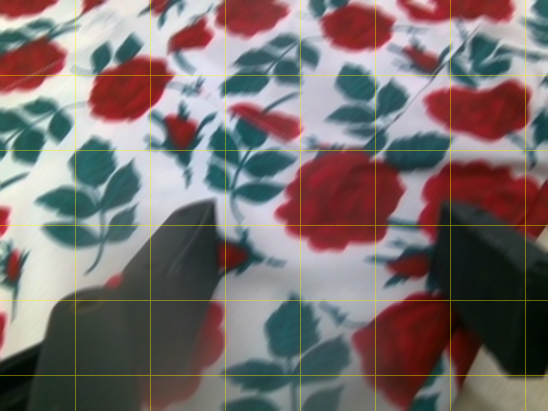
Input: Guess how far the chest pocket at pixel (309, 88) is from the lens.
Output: Estimated at 0.141 m.
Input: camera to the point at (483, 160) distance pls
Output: 0.114 m.
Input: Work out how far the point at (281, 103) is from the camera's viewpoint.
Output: 0.138 m.
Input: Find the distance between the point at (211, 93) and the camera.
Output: I'd estimate 0.143 m.
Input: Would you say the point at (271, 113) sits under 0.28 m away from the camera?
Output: yep
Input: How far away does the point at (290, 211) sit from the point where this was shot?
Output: Maybe 0.116 m.
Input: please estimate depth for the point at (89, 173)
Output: About 0.127 m from the camera.
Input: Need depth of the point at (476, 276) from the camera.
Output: Estimated at 0.072 m.
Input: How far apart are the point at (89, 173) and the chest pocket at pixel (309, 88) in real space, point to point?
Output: Roughly 0.083 m in a straight line.
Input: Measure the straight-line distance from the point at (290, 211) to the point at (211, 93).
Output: Just about 0.060 m.
